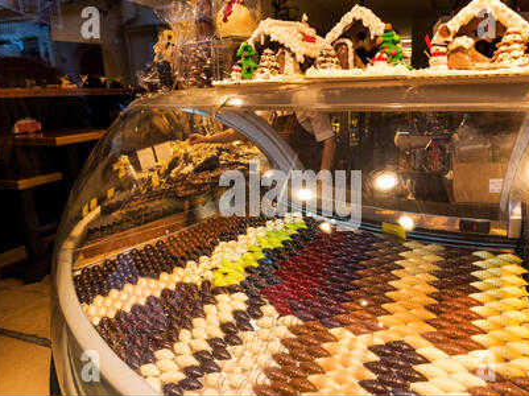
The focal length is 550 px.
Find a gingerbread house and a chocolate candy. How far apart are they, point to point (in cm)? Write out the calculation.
Gingerbread house: at (288, 44), depth ≈ 91.3 cm
Chocolate candy: at (508, 388), depth ≈ 64.6 cm
Gap across the image ≈ 55.4 cm
Depth gap = 91.3 - 64.6 = 26.7 cm
Total distance = sqrt(gap across the image^2 + depth gap^2) = sqrt(55.4^2 + 26.7^2) = 61.5 cm
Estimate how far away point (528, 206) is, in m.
0.961
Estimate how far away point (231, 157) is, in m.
1.249
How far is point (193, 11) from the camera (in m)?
1.119
